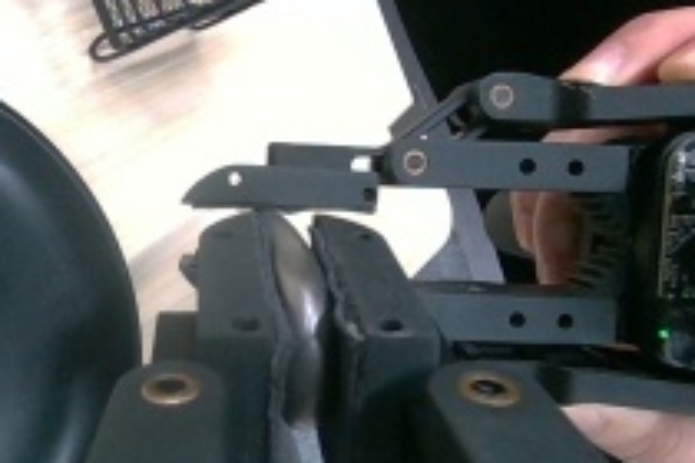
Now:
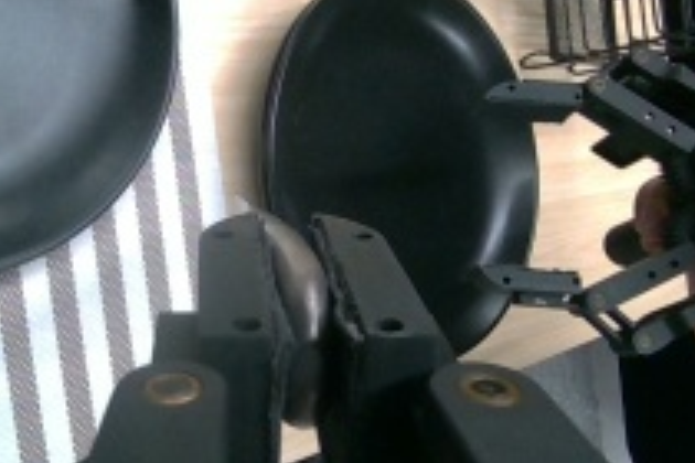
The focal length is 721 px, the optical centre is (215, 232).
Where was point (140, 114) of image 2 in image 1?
out of view
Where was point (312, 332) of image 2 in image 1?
moved
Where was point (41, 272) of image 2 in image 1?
out of view
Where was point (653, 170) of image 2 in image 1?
[365, 99]
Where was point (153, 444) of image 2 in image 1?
on the gripper
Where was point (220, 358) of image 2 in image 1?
on the gripper
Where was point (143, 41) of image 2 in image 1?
out of view
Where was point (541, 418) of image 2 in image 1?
on the gripper
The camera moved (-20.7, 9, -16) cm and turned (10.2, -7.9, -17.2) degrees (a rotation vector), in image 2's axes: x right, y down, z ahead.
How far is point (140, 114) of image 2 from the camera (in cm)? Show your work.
Match in image 1: out of view, so can't triangulate
Depth by eye ≈ 29.9 cm
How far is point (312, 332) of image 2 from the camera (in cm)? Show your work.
Match in image 1: it moved, so can't triangulate
Depth by eye ≈ 9.0 cm
